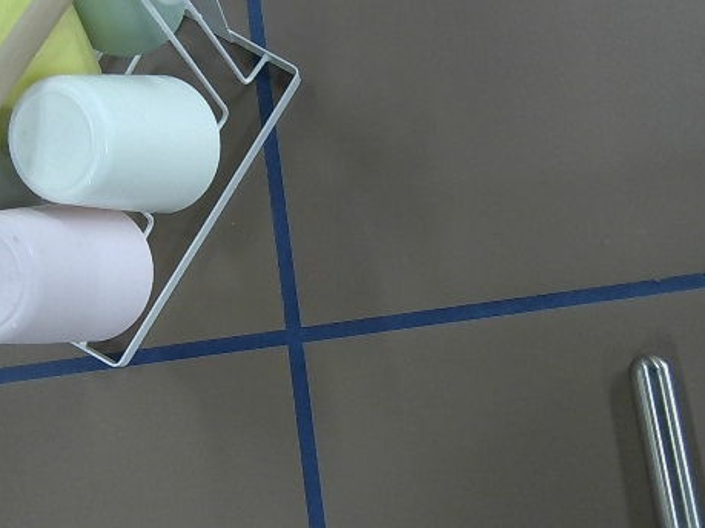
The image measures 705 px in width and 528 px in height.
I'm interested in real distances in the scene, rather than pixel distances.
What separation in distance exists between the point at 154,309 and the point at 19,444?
0.398 ft

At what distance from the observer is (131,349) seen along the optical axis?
17.70 inches

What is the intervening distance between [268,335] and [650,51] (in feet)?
1.041

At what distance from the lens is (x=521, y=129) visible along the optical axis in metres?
0.475

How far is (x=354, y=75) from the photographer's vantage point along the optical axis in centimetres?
48.4

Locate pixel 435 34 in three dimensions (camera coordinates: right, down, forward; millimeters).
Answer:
(56, -156, 487)

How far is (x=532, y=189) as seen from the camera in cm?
46.9

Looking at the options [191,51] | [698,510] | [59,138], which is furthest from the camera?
[191,51]

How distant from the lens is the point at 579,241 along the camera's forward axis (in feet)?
1.519

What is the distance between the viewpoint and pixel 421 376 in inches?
17.80

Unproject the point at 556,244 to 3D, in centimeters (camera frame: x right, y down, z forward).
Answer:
(13.2, -1.2, 46.3)

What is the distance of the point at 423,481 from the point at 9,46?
32.8cm

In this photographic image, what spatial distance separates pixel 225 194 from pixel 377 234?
103 mm

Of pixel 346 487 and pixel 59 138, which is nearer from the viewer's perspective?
pixel 59 138

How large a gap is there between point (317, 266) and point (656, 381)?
220mm

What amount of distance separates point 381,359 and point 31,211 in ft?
0.746

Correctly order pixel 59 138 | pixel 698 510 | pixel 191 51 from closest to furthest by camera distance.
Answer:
pixel 59 138, pixel 698 510, pixel 191 51

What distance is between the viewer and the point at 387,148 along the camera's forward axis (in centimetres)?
47.6

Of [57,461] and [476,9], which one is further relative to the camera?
[476,9]

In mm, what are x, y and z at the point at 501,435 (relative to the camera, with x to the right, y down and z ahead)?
(92, 106, 446)

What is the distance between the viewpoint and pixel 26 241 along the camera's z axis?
0.998 ft

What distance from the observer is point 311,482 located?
444mm

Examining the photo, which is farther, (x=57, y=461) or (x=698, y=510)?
(x=57, y=461)
